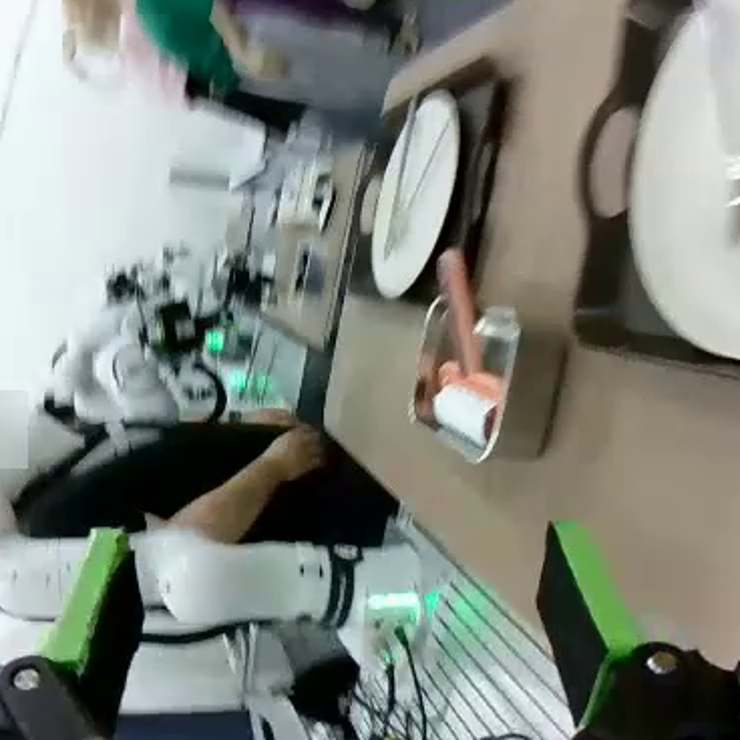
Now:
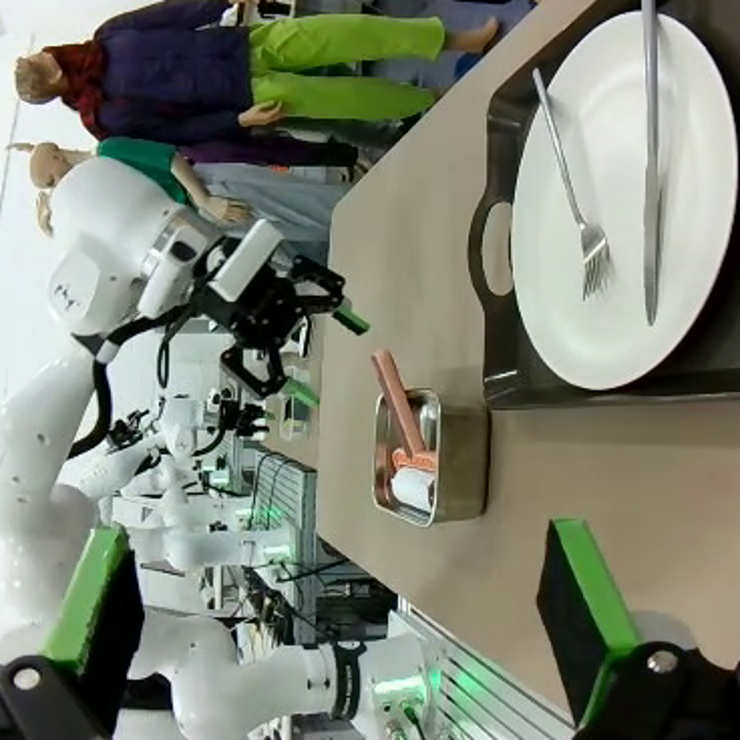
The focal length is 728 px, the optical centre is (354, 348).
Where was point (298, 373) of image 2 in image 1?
[315, 246]
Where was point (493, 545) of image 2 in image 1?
[551, 495]
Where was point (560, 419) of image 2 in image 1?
[663, 374]
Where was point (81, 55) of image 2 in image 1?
out of view
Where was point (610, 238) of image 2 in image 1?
out of view
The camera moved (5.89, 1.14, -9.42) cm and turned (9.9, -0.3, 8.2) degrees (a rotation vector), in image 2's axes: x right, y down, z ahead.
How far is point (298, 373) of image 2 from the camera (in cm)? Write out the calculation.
Match in image 1: (315, 246)
Lens distortion: small
Without the rotation = (315, 246) rotated by (-9.9, 0.3, -8.2) degrees = (314, 378)
Shift in x = 314 - 298 = 16 px
Pixels from centre = 314 - 354 = -40 px
Depth = (focal length · move right - pixels from centre · move ahead) / shift = (728 · 5.89 - (-40) · (-9.42)) / 16 = (4287.92 - 376.8) / 16 = 3911.12 / 16 = 244.4 cm
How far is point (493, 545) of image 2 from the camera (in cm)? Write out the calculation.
Match in image 1: (551, 495)
Lens distortion: too large to triangulate
Depth by eye ≈ 63.3 cm
